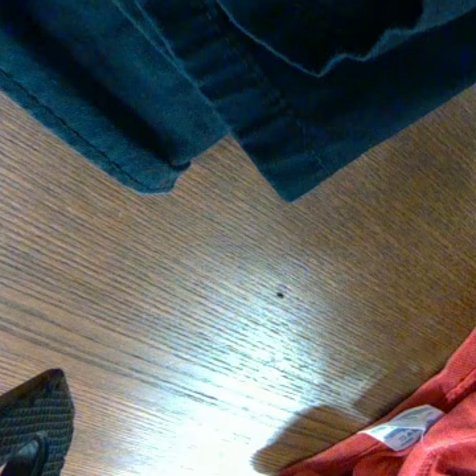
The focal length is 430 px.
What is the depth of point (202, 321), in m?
0.164
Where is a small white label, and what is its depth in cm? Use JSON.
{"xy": [403, 430], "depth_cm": 20.2}
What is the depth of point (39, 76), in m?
0.082
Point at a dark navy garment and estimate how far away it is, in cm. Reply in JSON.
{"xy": [147, 77], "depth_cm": 9.0}
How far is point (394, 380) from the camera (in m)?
0.197
